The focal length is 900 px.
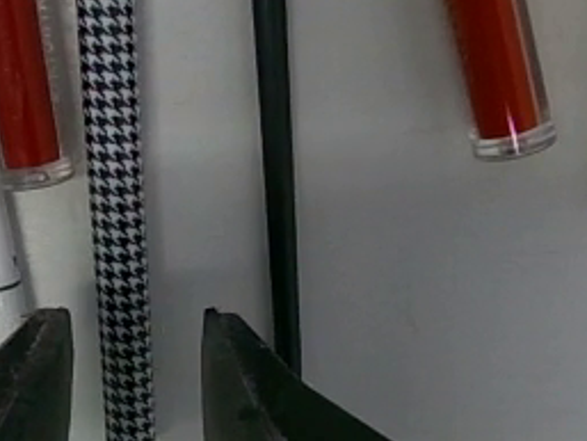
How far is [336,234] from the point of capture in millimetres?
159

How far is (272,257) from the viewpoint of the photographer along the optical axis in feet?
0.51

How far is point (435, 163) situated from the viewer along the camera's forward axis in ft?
0.52

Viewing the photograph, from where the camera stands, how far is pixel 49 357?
4.54 inches

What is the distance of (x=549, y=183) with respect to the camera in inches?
6.35

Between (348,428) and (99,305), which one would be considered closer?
(348,428)

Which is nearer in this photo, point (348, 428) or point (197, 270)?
point (348, 428)

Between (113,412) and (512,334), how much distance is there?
0.07 meters

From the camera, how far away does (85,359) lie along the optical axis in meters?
0.16

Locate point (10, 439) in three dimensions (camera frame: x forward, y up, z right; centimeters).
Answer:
(8.6, -2.2, -2.8)

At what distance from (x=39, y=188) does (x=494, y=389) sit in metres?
0.09

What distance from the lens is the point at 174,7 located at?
14.6 centimetres

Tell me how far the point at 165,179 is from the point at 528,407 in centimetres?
7.8

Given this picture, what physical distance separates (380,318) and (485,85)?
0.04 m

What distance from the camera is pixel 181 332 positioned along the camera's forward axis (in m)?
0.16

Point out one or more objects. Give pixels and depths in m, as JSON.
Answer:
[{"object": "counter", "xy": [439, 325], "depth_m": 0.166}]

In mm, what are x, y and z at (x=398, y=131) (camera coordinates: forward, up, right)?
(156, 15, 17)
